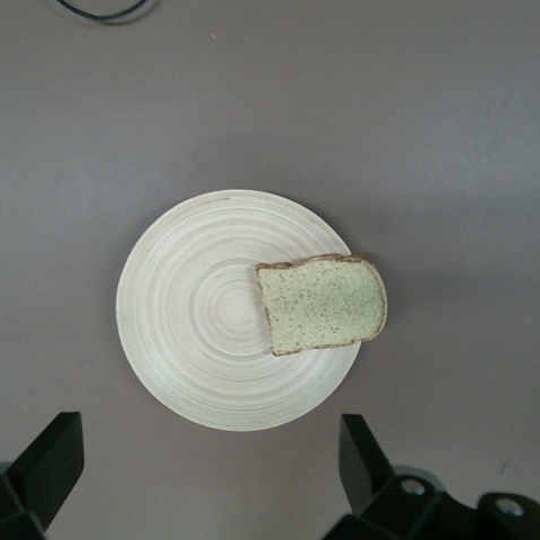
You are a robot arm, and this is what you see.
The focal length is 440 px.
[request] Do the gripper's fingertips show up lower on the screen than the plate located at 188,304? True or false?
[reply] True.
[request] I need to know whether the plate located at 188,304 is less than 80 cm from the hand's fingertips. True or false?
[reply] True.
